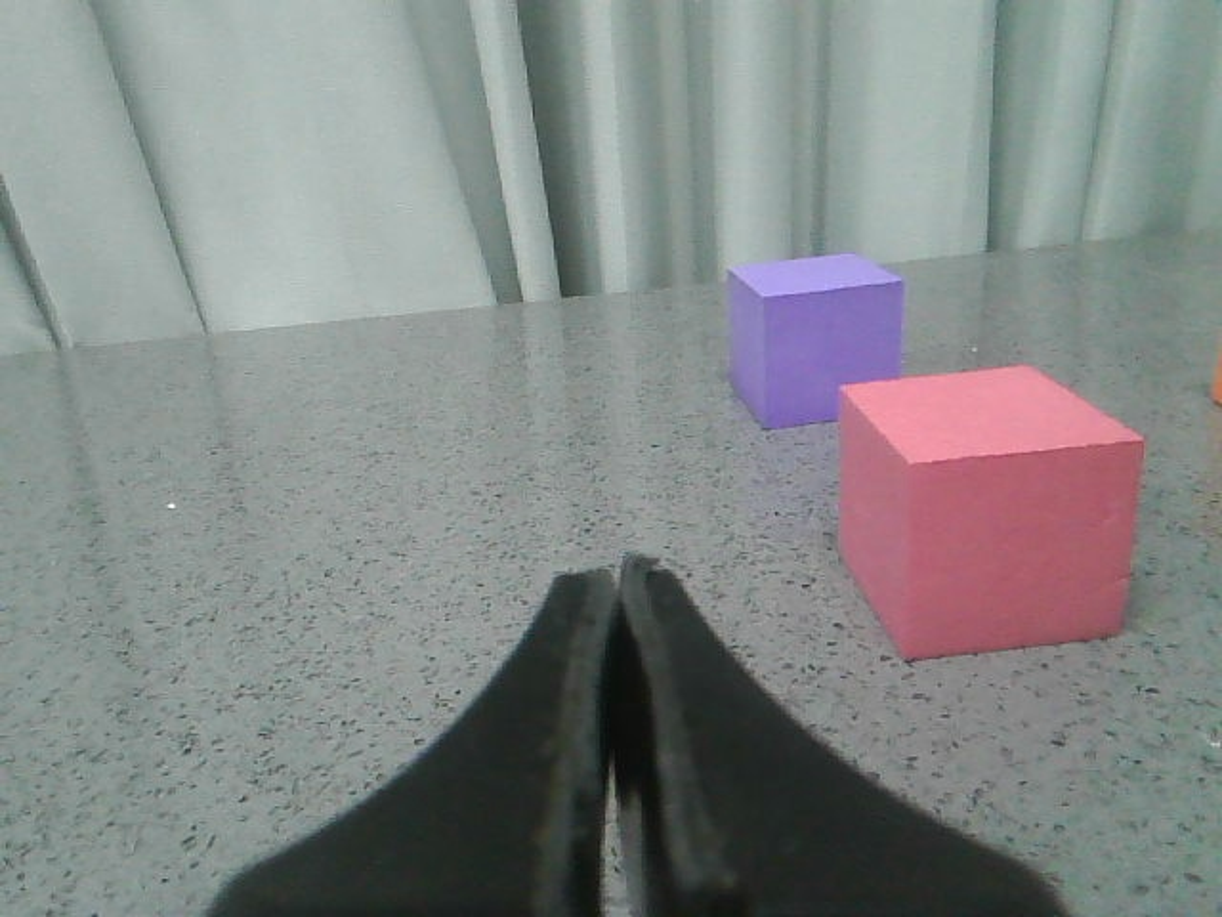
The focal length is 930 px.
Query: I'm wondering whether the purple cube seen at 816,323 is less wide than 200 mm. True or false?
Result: true
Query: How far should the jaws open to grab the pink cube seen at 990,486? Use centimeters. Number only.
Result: 8.3
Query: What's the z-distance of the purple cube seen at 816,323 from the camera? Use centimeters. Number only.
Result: 39.0
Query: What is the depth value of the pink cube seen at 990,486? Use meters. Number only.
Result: 0.234
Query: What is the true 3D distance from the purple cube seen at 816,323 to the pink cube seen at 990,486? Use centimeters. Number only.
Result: 16.6
